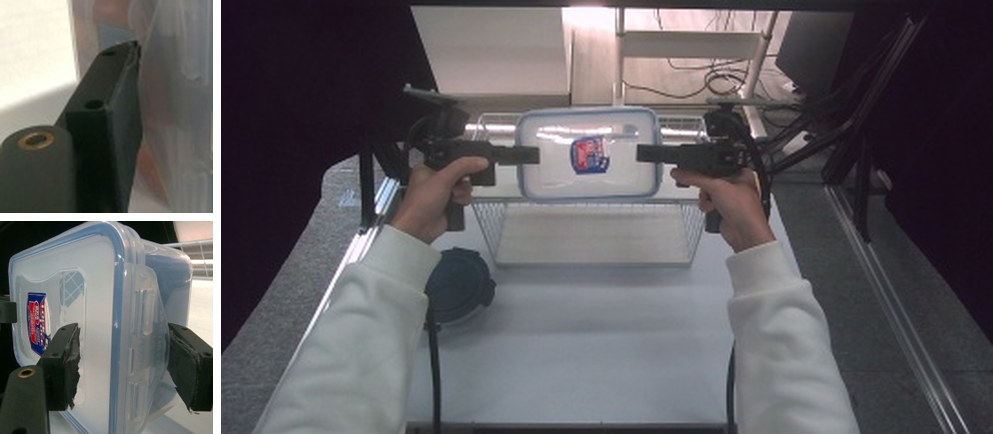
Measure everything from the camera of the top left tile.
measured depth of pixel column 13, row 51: 43 cm
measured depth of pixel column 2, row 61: 42 cm
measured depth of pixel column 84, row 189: 9 cm
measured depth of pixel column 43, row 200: 7 cm
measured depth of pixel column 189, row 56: 10 cm
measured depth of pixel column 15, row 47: 43 cm
